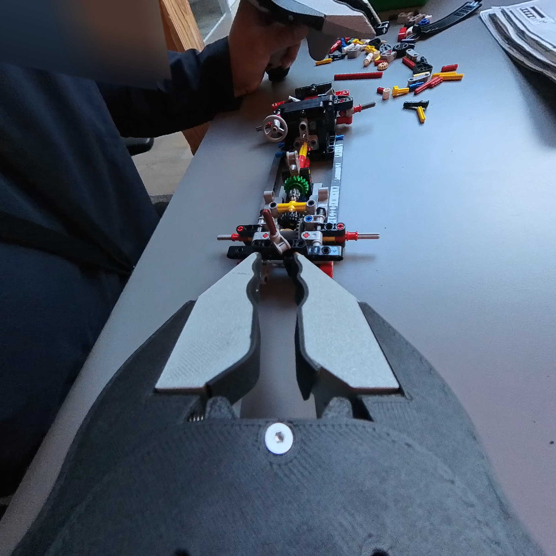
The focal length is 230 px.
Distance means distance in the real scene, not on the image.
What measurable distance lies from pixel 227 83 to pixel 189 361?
398 millimetres

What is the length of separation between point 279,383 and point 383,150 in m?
0.239

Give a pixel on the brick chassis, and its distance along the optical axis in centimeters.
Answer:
(301, 186), 20.1 centimeters

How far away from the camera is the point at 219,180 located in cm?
27.6

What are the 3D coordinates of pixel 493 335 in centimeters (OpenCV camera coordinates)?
(12.8, 3.4, 13.9)

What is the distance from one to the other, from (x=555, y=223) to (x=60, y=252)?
14.82 inches

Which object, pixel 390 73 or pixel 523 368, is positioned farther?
pixel 390 73

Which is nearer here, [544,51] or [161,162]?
[544,51]

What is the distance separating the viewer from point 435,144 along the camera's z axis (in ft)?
0.729

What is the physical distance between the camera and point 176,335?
0.260 ft

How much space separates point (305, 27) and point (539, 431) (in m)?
0.414

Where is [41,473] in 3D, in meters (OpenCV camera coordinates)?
(-0.164, 0.136, 0.162)

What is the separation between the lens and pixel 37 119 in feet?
0.580

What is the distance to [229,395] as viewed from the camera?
0.069 metres

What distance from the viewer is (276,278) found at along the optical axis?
19.4 centimetres

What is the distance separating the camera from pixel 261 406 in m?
0.150

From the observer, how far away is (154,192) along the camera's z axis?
5.256 ft

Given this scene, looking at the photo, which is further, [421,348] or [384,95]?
[384,95]
